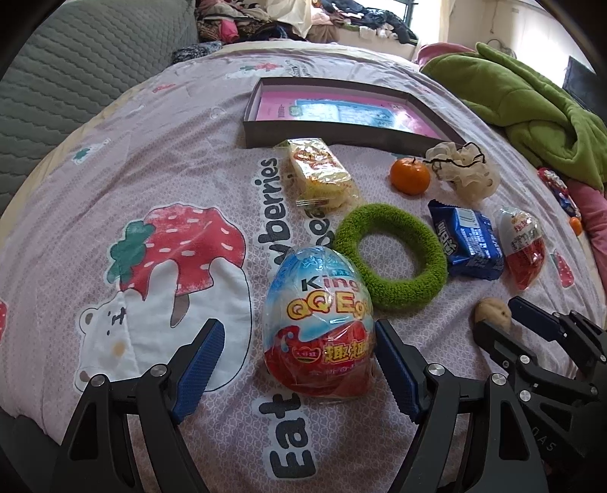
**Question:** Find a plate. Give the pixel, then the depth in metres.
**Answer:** Not in frame.

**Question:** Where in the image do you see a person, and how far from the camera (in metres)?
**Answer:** Not visible.

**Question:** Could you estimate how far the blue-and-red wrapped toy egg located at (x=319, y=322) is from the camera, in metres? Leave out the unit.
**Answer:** 0.088

